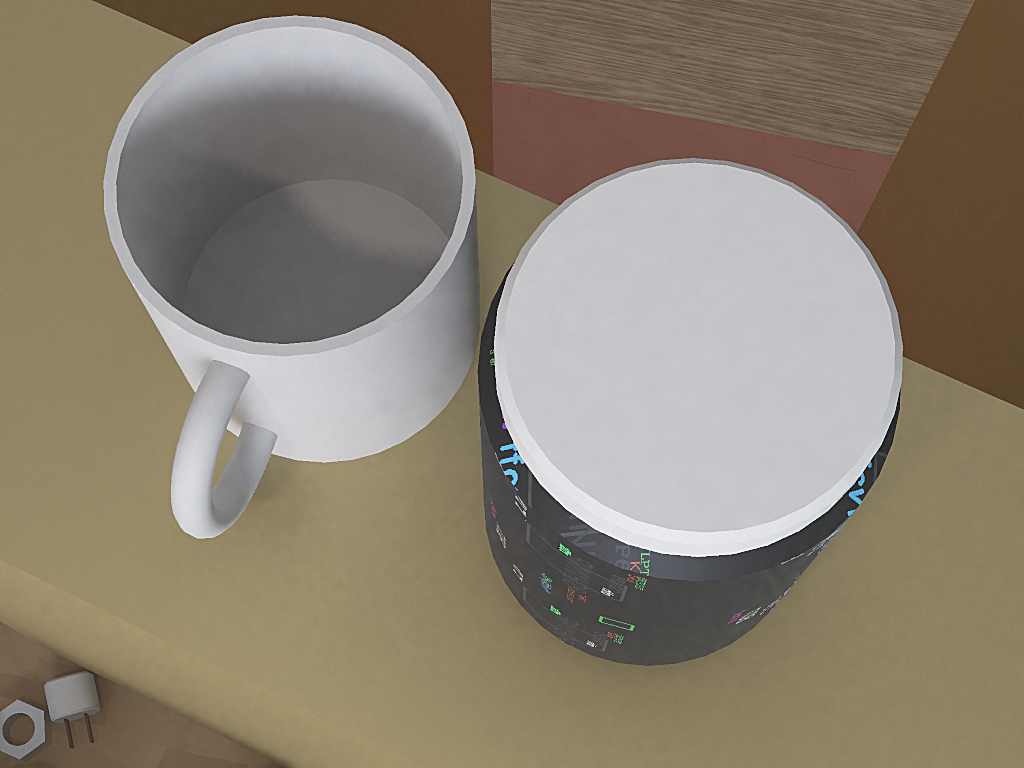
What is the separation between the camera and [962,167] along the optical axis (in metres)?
0.724

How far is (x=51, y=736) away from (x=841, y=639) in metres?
0.732

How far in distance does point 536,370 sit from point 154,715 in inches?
31.61

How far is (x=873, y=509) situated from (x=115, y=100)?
25.5cm

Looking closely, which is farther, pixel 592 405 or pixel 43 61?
pixel 43 61

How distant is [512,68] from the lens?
2160mm

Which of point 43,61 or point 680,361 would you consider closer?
point 680,361

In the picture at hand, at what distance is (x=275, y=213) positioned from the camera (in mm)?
500

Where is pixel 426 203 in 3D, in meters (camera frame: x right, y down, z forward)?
(-0.025, -0.052, 0.491)

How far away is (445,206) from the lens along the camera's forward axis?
18.70 inches

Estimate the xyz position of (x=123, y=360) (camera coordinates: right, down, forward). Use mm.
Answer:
(-112, -7, 490)

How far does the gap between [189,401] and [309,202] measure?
6.8 cm

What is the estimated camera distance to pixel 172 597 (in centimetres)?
46.9

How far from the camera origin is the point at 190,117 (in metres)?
0.437

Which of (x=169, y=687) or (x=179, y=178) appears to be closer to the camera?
(x=179, y=178)

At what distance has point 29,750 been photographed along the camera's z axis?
3.458 ft

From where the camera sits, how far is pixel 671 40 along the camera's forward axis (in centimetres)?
217.3
